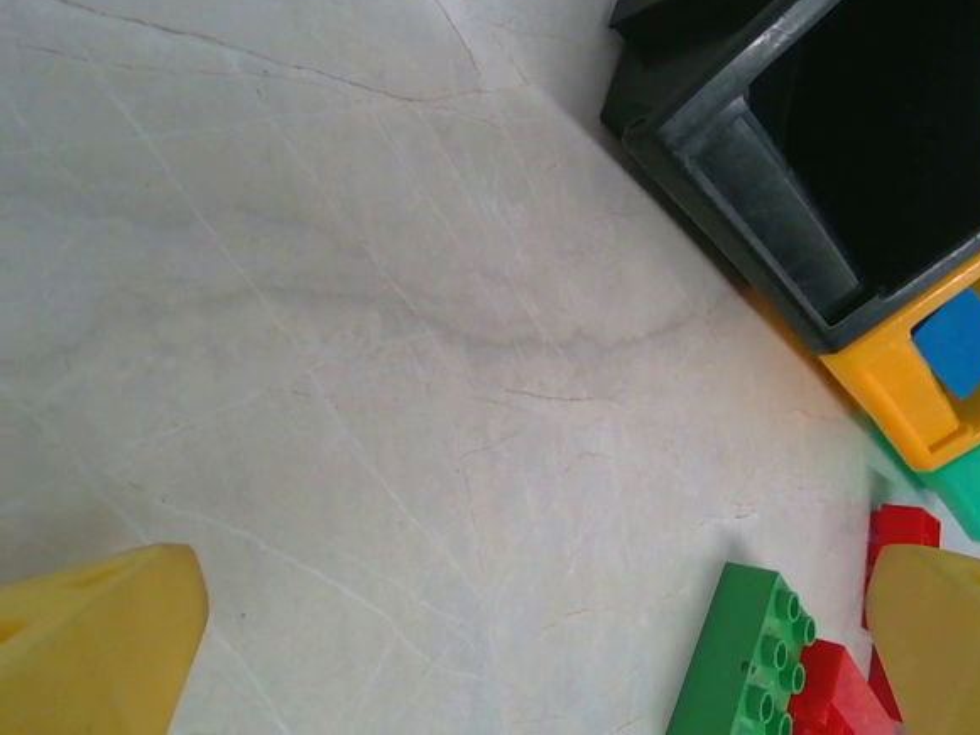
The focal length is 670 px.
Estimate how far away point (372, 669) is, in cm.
13.0
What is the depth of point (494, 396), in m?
0.158
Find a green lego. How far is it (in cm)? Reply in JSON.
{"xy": [744, 659], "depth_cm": 20.3}
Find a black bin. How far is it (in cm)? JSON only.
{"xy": [727, 127], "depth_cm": 16.3}
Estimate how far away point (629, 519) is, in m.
0.192
